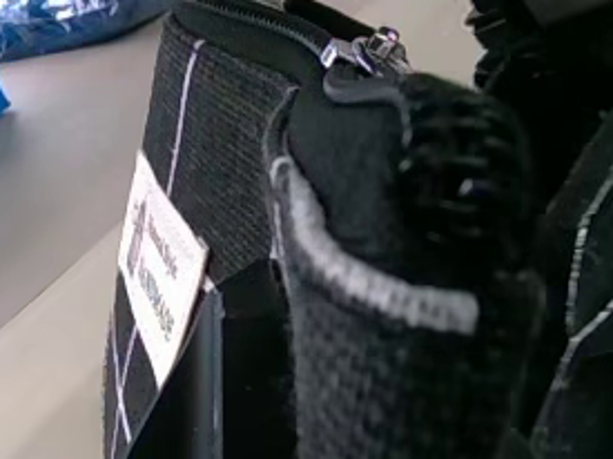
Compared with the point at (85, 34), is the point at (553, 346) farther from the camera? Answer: No.
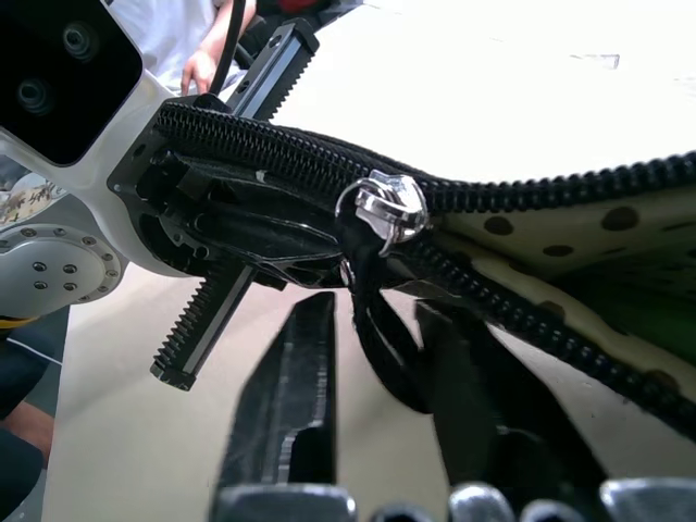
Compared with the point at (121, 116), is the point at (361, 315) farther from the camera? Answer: No.
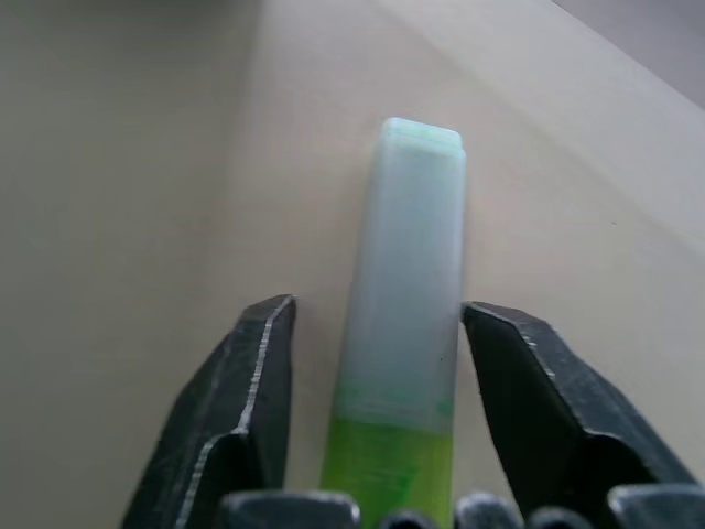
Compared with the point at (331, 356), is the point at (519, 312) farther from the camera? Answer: No.
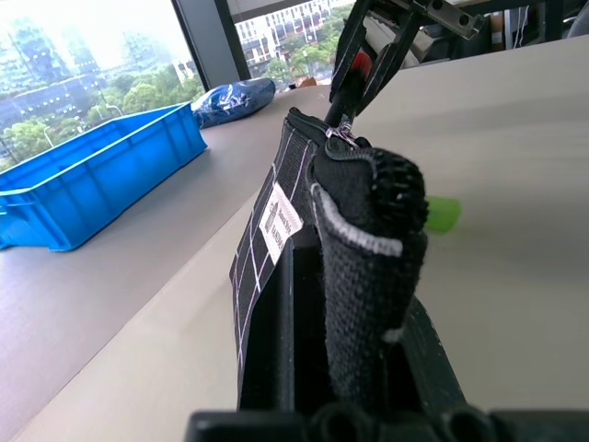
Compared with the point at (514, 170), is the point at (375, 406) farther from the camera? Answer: No.
